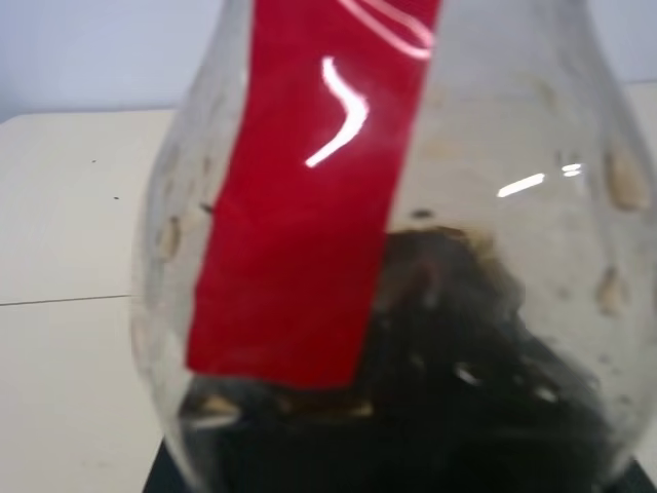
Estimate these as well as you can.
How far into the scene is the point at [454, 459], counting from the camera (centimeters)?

roughly 6.1 cm

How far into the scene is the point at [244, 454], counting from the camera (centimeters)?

roughly 6.2 cm

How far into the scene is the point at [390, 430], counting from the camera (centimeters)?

roughly 7.2 cm

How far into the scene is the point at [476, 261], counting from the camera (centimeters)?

roughly 18.9 cm

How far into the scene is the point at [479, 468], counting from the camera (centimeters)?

roughly 6.0 cm

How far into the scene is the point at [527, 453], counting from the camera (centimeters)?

roughly 6.7 cm

